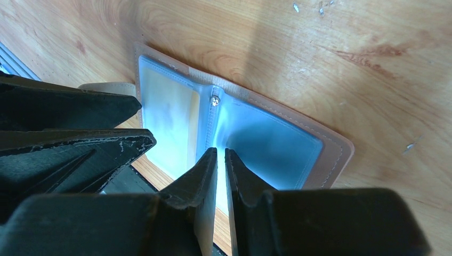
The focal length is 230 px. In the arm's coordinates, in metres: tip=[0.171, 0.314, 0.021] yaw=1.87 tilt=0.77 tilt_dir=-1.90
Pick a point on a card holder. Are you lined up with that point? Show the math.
Card holder: at (203, 113)
Spot straight below the gripper: (222, 149)
Offset right in the picture ≈ -0.014 m
Offset up in the picture ≈ 0.023 m
Picture right, in the arm's axes = (cos(yaw), sin(yaw)) = (cos(1.87), sin(1.87)) = (-0.295, 0.956)
Picture up, in the arm's axes = (-sin(yaw), cos(yaw)) = (-0.956, -0.295)
Move = offset right × picture right + offset up × picture up = -0.014 × (-0.295, 0.956) + 0.023 × (-0.956, -0.295) = (-0.018, -0.020) m
Goal = tip + move = (0.171, 0.314) + (-0.018, -0.020) = (0.153, 0.294) m
Length of the move = √((-0.018)² + (-0.020)²) = 0.027 m
Lined up (within 0.02 m)? 0.027 ≥ 0.02, so no
